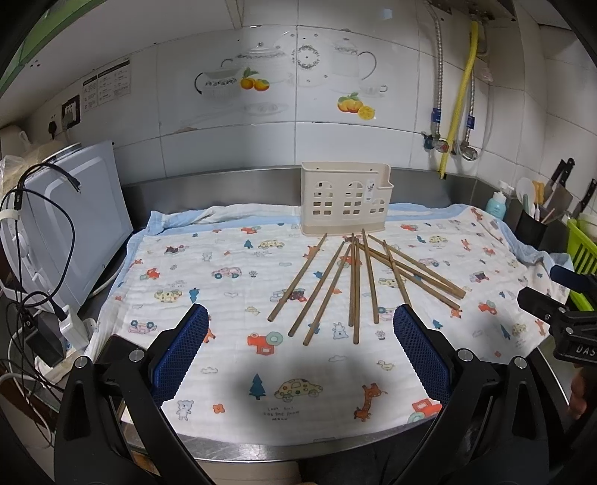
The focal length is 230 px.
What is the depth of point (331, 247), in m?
0.45
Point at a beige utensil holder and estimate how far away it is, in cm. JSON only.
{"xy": [345, 197], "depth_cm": 44.1}
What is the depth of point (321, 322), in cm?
29.7
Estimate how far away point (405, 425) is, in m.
0.17
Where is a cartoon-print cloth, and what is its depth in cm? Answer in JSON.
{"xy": [253, 384], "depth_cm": 21.6}
